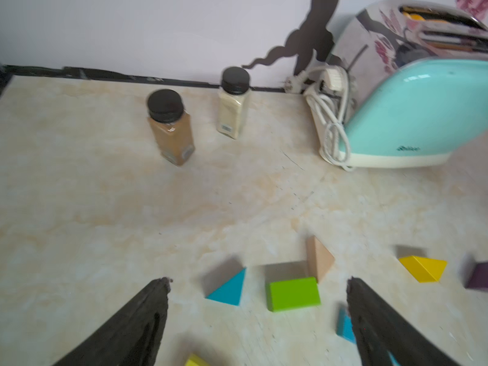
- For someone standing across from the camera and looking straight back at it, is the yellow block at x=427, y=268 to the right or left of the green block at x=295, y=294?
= left
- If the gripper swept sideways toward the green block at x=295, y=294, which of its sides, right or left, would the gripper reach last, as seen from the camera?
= right
